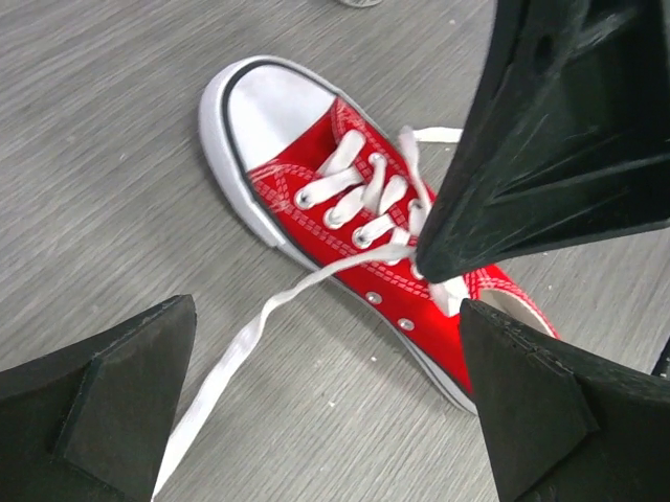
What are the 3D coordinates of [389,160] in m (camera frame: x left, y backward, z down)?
(-0.029, -0.239, -0.048)

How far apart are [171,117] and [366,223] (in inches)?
4.81

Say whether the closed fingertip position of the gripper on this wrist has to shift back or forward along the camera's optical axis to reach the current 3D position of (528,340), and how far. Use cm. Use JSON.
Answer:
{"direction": "back", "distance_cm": 4.7}

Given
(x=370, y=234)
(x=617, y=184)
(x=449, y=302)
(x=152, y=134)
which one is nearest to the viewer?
(x=617, y=184)

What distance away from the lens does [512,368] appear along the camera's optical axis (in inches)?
4.17

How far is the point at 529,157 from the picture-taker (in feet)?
0.43

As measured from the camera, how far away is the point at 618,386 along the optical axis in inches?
2.89

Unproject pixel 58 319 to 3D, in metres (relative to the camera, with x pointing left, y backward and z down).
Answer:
(0.127, -0.206, 0.032)

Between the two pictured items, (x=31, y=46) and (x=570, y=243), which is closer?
(x=570, y=243)

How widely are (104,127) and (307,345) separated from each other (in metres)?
0.15

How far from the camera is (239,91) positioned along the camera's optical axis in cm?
21.2

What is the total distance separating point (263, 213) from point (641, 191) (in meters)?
0.15

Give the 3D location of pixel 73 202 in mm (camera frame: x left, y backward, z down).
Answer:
(127, -218, -24)

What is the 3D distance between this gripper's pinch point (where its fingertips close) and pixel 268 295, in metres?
0.10

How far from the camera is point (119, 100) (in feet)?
0.77

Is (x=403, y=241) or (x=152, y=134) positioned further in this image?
(x=152, y=134)

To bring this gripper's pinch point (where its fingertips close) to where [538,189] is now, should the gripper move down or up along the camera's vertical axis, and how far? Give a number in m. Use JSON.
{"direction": "up", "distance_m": 0.037}

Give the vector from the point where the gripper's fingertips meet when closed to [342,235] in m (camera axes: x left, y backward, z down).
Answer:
(-0.007, -0.063, -0.026)

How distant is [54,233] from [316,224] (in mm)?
124

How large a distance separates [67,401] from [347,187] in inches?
6.43

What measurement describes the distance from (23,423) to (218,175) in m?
0.17

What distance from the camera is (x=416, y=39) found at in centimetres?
31.7

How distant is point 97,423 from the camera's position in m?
0.09

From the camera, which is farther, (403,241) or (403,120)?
(403,120)

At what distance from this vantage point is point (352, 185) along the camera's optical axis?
224 mm

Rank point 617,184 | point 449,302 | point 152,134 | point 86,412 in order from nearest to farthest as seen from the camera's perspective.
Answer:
1. point 86,412
2. point 617,184
3. point 449,302
4. point 152,134

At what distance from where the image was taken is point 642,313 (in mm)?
344
